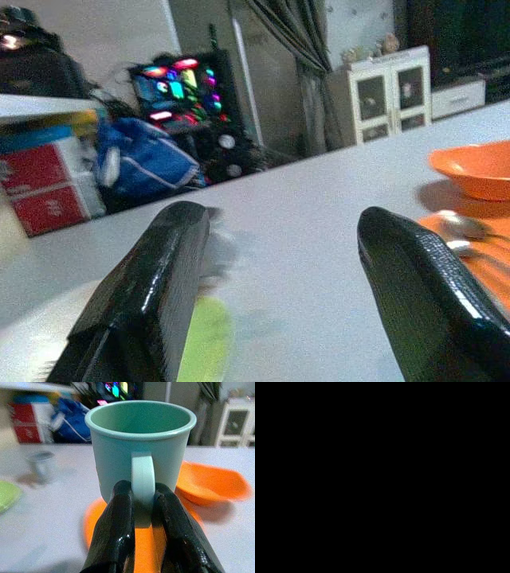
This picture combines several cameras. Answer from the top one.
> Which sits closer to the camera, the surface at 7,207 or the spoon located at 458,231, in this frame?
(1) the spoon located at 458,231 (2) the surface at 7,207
1
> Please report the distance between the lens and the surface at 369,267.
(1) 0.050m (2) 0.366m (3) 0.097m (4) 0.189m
3
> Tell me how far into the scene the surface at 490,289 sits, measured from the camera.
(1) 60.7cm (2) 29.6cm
2
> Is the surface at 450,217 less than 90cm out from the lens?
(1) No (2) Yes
2
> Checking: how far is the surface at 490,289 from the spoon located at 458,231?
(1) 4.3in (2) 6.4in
1
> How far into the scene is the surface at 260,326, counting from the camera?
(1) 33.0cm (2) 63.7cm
1
